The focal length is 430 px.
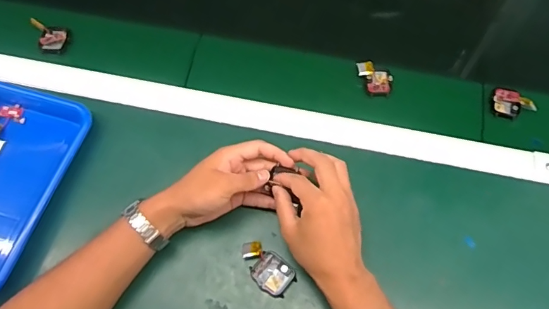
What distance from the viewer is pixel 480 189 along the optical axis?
525mm

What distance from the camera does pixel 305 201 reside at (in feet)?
1.395

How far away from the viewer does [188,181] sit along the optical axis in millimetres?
463

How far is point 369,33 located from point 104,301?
1.055 metres

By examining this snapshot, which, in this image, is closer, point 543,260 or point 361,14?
point 543,260

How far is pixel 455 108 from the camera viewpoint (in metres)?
0.574

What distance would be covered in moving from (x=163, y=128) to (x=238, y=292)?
0.771ft

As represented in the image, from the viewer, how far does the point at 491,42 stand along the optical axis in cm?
89.3

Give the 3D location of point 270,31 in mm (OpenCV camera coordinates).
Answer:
(-12, -381, 1351)

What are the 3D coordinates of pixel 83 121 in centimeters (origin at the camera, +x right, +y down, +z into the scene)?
(-23.3, -4.0, 53.8)

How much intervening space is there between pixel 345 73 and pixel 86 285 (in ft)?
1.315

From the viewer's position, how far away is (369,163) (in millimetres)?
544

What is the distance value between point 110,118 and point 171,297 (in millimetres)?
240

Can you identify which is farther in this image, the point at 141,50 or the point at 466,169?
the point at 141,50

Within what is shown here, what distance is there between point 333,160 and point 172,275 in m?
0.220

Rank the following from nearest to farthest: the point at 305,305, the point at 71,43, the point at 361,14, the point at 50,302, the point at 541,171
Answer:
the point at 50,302, the point at 305,305, the point at 541,171, the point at 71,43, the point at 361,14

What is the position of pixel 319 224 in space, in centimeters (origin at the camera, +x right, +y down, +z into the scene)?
(4.4, 6.7, 41.6)

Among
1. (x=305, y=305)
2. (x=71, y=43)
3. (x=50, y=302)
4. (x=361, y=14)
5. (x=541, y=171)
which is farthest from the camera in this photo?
(x=361, y=14)

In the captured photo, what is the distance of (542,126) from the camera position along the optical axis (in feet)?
1.810

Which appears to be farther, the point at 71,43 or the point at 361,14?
the point at 361,14

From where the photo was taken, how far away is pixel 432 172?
532 millimetres

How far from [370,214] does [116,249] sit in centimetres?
29.2

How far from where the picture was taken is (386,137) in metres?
0.567
